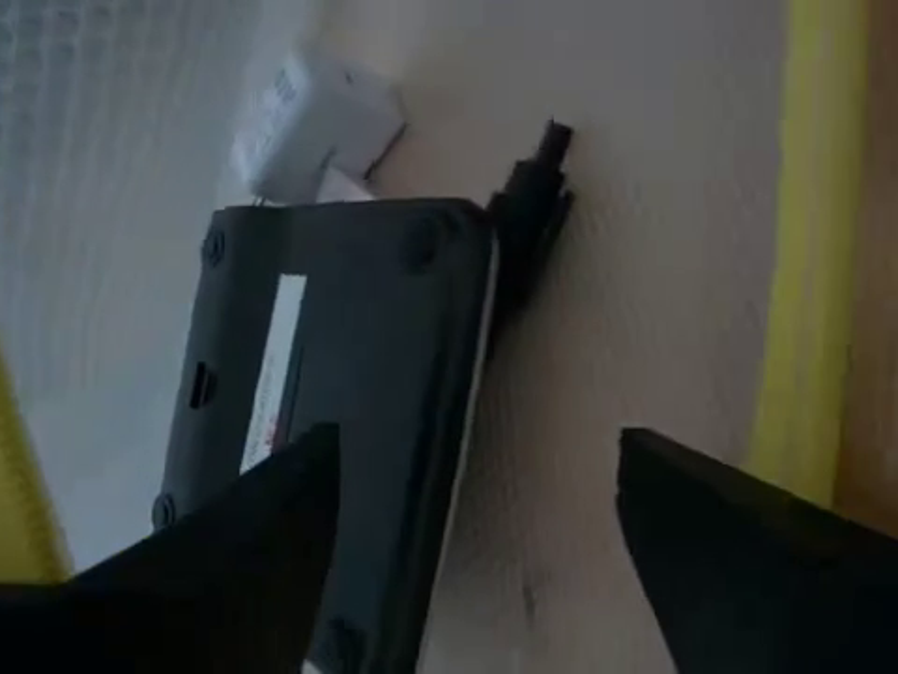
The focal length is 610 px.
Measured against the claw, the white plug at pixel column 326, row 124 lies left.
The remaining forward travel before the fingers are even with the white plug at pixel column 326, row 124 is 11.2 centimeters.
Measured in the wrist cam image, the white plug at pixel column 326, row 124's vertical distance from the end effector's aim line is 5.5 centimeters up.
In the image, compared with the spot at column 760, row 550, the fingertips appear higher.
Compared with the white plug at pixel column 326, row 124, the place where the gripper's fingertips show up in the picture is lower.
